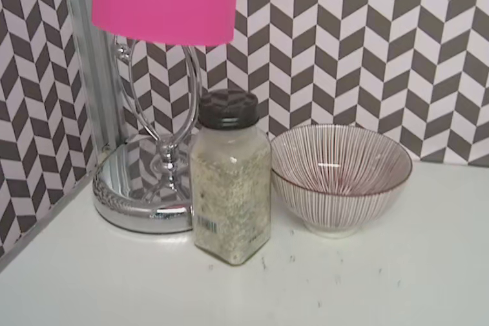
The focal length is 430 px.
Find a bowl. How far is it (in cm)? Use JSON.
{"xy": [340, 166], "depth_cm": 39.1}
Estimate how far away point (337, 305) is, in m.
0.29
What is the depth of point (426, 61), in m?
0.45
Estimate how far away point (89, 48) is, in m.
0.51
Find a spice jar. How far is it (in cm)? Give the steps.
Location: (232, 147)
Edge pixels: (230, 89), (230, 263)
Span in the image = 263 - 89 = 174 px
Actual span: about 12.0 cm
Depth = focal length * actual span / span in the image = 430 * 12.0 / 174 = 29.7 cm
